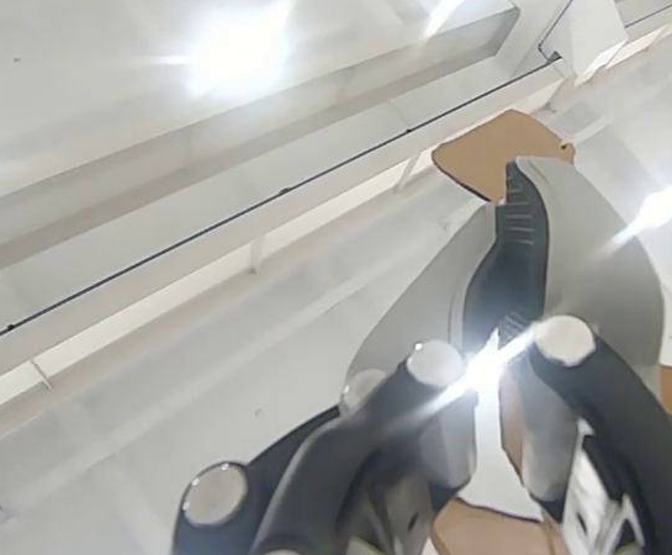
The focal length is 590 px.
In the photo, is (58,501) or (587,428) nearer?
(587,428)

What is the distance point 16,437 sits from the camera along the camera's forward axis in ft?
14.400

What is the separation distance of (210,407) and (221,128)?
210.3cm

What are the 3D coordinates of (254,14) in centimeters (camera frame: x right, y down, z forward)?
(-64.9, -216.3, 488.7)

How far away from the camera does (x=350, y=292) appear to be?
189.52 inches

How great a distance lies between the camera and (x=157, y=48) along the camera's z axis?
15.326ft

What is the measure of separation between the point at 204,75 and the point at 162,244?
52.70 inches

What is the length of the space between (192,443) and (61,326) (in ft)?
3.777

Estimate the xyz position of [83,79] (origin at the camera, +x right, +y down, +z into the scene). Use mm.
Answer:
(-1764, -1414, 4510)

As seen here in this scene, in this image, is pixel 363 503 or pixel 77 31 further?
pixel 77 31

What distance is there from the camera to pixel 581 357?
0.083 metres

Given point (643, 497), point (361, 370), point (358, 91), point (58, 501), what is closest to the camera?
point (643, 497)

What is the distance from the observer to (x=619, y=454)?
0.072 m

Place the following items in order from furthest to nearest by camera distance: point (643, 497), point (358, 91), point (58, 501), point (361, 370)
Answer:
point (358, 91)
point (58, 501)
point (361, 370)
point (643, 497)

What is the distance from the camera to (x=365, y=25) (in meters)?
5.105

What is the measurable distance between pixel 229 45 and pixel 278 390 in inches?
106.22

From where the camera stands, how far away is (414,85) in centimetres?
564.2

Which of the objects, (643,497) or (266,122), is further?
(266,122)

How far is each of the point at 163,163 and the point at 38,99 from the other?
91.8cm

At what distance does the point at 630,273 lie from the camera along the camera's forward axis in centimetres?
9.6

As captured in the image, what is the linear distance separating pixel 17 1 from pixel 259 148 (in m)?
1.992

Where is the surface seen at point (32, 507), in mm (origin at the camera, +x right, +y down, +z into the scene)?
(-1818, 1398, 4235)

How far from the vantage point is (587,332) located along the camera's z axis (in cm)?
8.5
